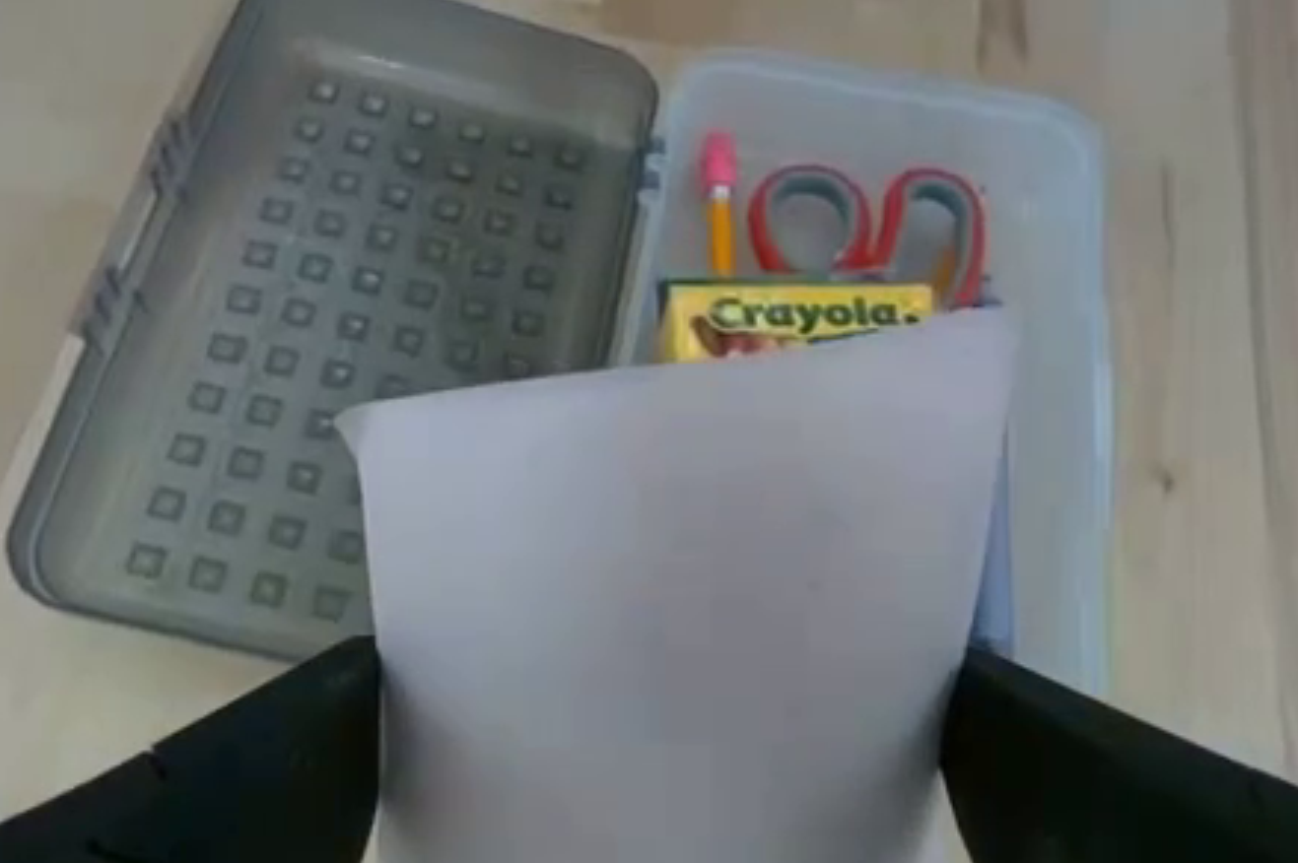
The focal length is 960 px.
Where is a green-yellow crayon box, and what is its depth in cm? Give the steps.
Pixel: (811, 311)
Endpoints: (661, 322), (936, 307)
Size in the image = sqrt((936 - 661)**2 + (322 - 307)**2) = 275 px
Real size ~ 7.6 cm
Distance from the camera = focal length * real size / size in the image = 960 * 7.6 / 275 = 26.5 cm
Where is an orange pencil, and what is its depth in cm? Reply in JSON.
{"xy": [719, 199], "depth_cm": 32.3}
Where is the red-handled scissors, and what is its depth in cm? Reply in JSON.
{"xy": [900, 199], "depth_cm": 32.1}
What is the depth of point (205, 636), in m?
0.268
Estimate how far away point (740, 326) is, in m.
0.259
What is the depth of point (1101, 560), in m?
0.282
